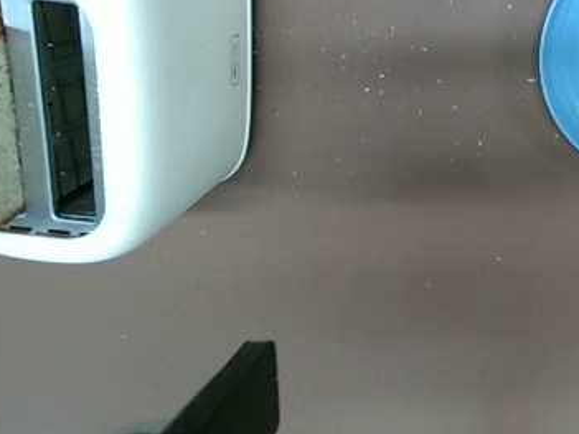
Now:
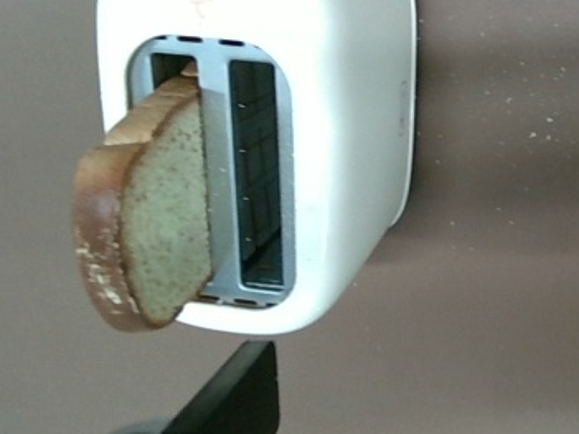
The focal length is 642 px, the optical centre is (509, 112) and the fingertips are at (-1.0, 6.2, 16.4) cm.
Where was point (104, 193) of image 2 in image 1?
out of view
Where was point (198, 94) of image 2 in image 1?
[3, 32]
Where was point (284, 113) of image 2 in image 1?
[88, 52]
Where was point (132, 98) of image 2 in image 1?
out of view
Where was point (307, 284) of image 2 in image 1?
[118, 215]
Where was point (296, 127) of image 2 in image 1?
[99, 66]
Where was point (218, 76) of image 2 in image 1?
[22, 15]
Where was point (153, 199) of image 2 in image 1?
out of view
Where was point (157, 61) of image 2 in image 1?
out of view
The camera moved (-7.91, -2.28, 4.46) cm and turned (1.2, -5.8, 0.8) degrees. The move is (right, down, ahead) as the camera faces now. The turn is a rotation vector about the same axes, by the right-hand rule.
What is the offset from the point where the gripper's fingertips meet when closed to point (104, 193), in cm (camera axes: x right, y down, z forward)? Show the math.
In image 1: out of view, so can't triangulate
Depth by eye ≈ 26.2 cm
Right of the camera ≈ -16.7 cm
Down from the camera ≈ 3.4 cm
Offset = (right, down, depth) - fingertips = (-16.7, 3.4, 26.2) - (-1.0, 6.2, 16.4) = (-15.7, -2.8, 9.8) cm
Between the fingers? no
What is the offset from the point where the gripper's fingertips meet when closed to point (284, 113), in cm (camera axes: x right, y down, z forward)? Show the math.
In image 1: (88, 52)
Lens distortion: small
Without the rotation = (88, 52) rotated by (-1.2, 5.8, -0.8) degrees = (175, 74)
Shift in x = 175 - 284 = -109 px
Pixels from centre = 175 - 509 = -334 px
Depth = (focal length × move right - pixels from centre × move ahead) / shift = (642 × (-7.91) - (-334) × 4.46) / (-109) = (-5078.22 - (-1489.64)) / (-109) = -3588.58 / (-109) = 32.9 cm
Right of the camera = (x - centre x) × depth / focal length = (284 - 509) × 32.9 / 642 = -11.5 cm
Down from the camera = (y - centre y) × depth / focal length = (113 - 112) × 32.9 / 642 = 0.1 cm
Offset = (right, down, depth) - fingertips = (-11.5, 0.1, 32.9) - (-1.0, 6.2, 16.4) = (-10.5, -6.1, 16.5) cm
Between the fingers? no
